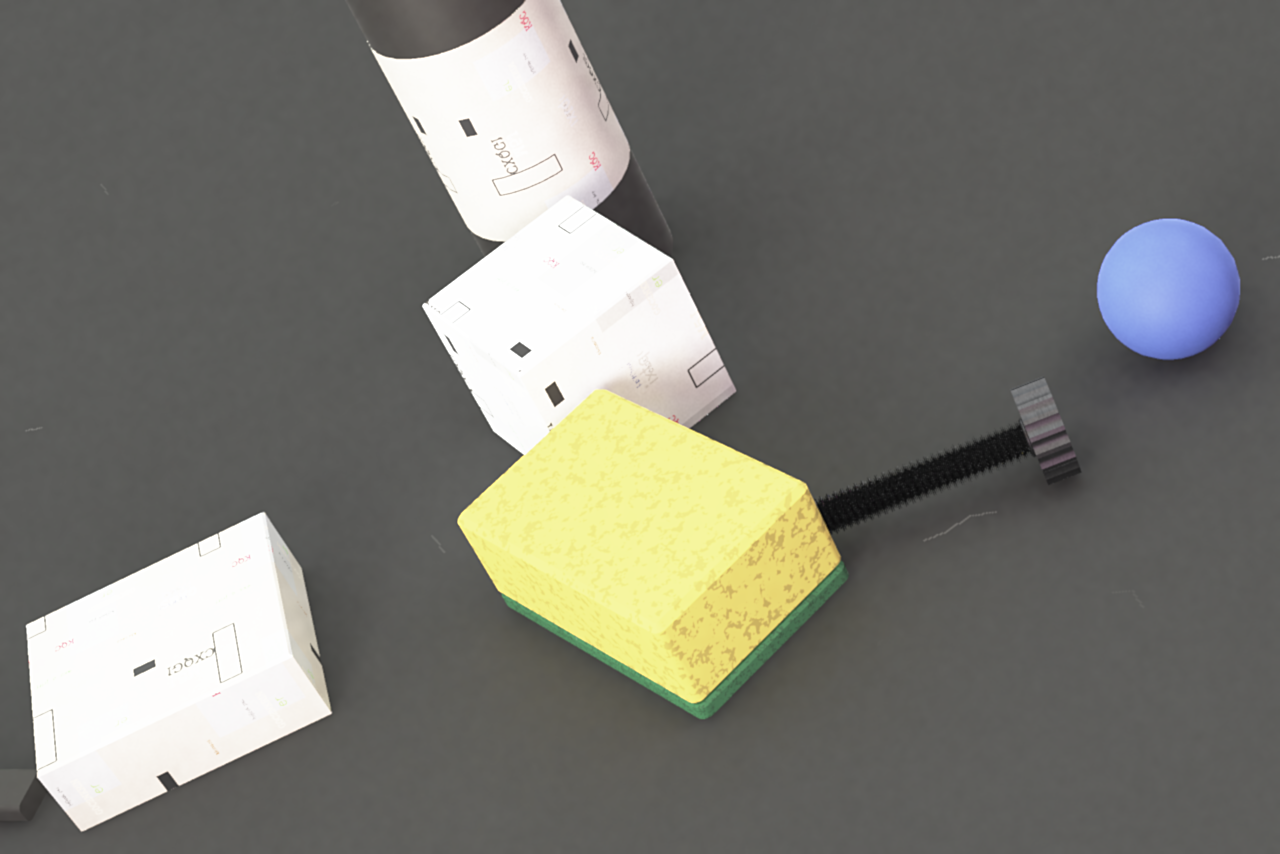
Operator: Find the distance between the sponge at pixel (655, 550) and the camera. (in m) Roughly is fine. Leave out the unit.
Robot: 0.73
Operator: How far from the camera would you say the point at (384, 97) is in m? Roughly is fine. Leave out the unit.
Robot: 1.04
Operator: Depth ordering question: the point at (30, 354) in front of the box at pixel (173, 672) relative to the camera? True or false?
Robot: False.
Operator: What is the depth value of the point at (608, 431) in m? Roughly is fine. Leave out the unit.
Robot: 0.77
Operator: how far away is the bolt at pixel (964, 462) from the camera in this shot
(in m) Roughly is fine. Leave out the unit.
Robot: 0.74
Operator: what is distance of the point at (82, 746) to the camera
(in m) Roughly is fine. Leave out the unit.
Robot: 0.78
